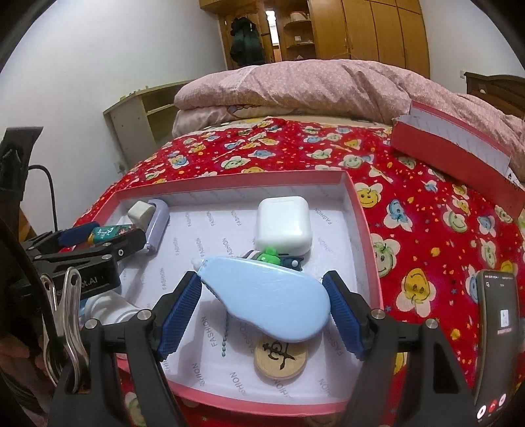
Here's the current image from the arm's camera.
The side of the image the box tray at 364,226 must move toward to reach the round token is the left.
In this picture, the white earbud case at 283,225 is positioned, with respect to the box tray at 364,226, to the left.
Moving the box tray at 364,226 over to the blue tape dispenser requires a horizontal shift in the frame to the left.
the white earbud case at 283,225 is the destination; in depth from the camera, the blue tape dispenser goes farther
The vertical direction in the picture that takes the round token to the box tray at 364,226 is up.
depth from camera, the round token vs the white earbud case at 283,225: closer
